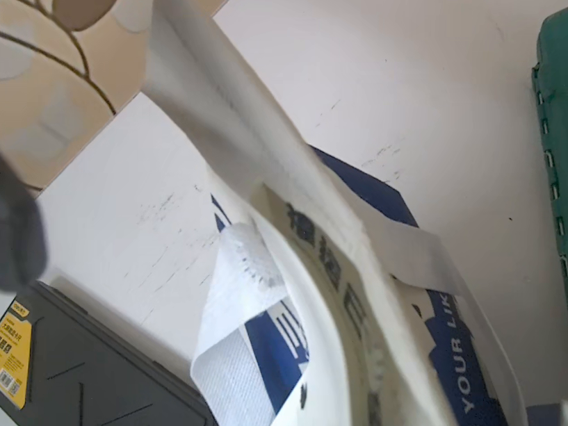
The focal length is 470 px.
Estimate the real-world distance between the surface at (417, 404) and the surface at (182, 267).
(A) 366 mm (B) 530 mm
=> (A) 366 mm
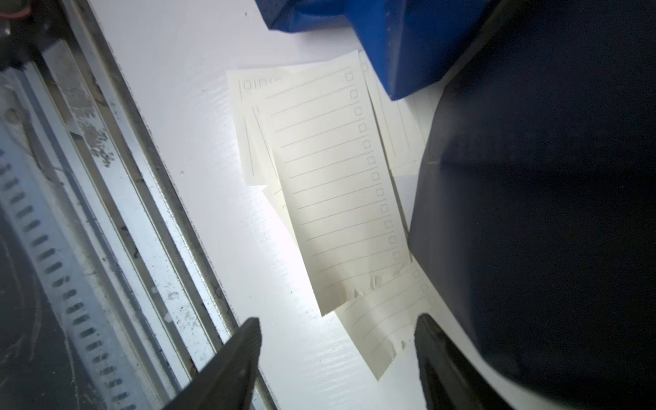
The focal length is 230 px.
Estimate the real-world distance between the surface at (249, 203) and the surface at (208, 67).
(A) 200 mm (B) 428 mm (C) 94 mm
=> (C) 94 mm
